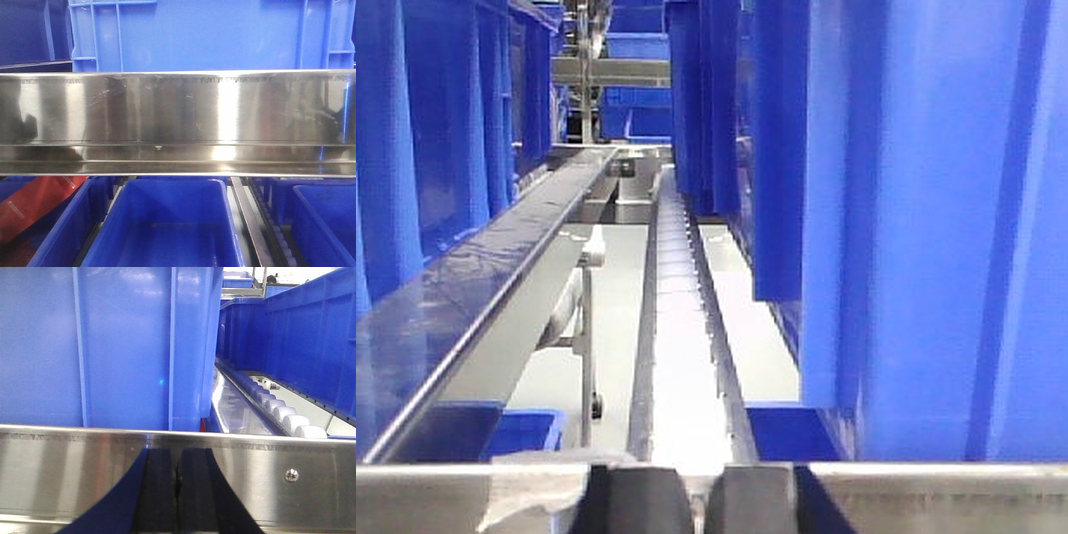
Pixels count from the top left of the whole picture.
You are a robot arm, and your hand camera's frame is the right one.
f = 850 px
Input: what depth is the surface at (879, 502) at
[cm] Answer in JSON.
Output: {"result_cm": 17.4}
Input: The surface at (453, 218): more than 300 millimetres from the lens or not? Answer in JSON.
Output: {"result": true}
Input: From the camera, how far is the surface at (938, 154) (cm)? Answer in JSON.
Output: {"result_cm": 18.2}
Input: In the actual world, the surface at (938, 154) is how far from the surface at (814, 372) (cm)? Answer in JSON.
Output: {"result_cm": 7.0}
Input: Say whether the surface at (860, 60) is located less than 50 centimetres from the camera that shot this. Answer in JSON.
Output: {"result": true}
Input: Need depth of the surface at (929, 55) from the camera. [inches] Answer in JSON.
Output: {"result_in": 6.9}
